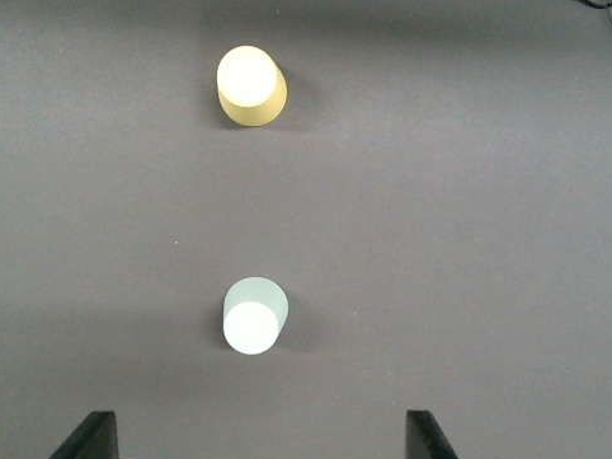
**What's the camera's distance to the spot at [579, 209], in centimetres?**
58.5 centimetres.

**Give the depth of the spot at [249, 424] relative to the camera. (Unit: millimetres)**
595 millimetres, roughly.

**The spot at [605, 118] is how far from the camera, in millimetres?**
The spot at [605, 118] sits about 576 millimetres away.

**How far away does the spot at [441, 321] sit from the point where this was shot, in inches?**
23.3 inches from the camera.

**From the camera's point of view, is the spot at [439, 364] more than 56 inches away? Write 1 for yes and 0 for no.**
0

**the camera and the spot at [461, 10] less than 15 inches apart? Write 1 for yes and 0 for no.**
0

